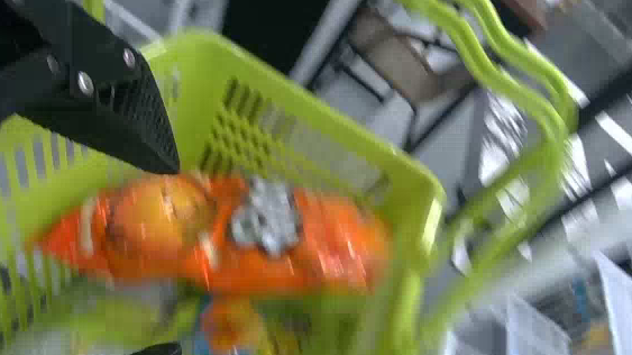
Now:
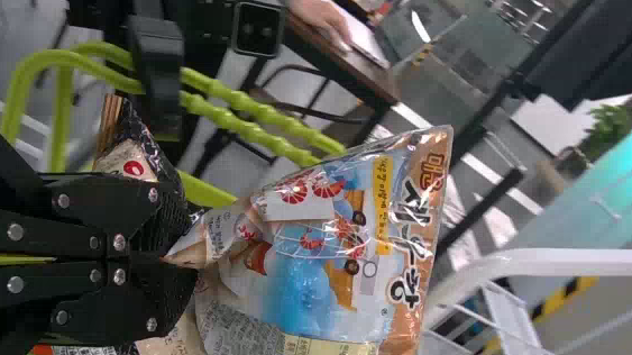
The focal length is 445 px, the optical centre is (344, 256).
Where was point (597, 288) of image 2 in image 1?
out of view
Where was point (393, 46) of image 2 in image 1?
out of view
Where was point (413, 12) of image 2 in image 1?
out of view
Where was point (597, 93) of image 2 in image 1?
out of view
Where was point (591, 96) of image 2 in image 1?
out of view
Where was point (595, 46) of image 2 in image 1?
out of view
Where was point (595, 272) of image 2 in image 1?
out of view
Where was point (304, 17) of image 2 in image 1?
out of view
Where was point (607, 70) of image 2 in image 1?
out of view
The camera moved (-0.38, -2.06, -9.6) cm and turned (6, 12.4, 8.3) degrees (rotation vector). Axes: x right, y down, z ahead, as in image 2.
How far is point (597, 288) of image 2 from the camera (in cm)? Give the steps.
Same point in image 1: out of view, so can't triangulate
Depth ≈ 182.1 cm
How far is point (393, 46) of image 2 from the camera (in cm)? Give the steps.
Same point in image 1: out of view, so can't triangulate
Depth ≈ 132.4 cm
